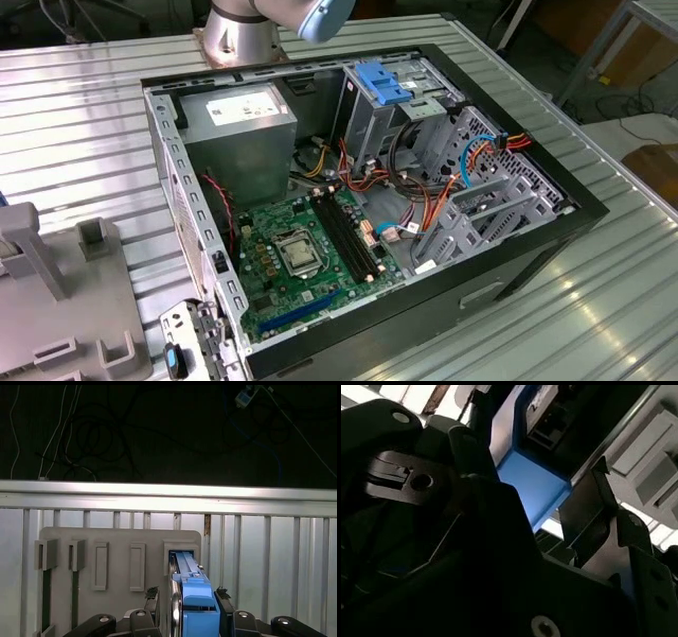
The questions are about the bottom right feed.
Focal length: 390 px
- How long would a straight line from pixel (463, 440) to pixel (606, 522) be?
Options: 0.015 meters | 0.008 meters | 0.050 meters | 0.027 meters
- 0.050 meters
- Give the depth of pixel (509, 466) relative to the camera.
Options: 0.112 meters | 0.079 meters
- 0.112 meters
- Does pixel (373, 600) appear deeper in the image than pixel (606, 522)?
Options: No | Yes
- No
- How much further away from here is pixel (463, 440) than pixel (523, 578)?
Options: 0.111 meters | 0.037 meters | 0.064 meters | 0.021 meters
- 0.037 meters
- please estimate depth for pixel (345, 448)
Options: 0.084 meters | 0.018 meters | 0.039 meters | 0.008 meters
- 0.084 meters
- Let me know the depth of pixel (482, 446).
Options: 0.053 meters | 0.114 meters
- 0.114 meters
